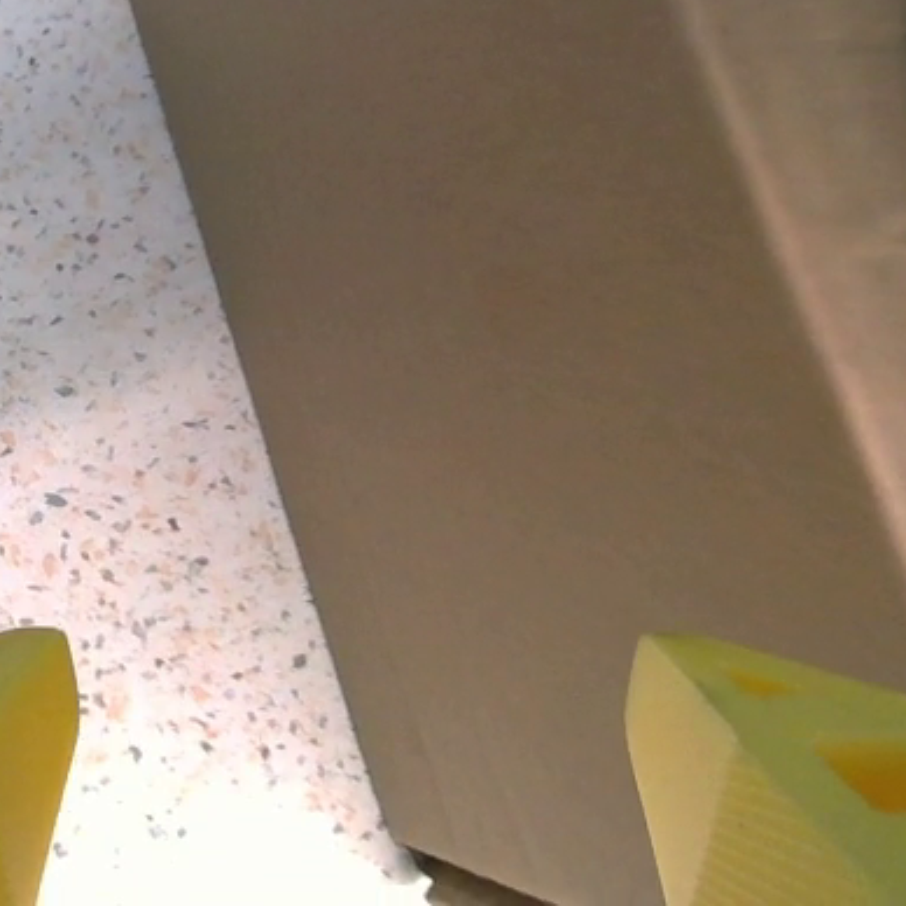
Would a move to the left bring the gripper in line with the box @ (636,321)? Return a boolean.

False

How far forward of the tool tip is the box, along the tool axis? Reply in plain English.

To be level with the box, the gripper must still advance 2.0 inches.

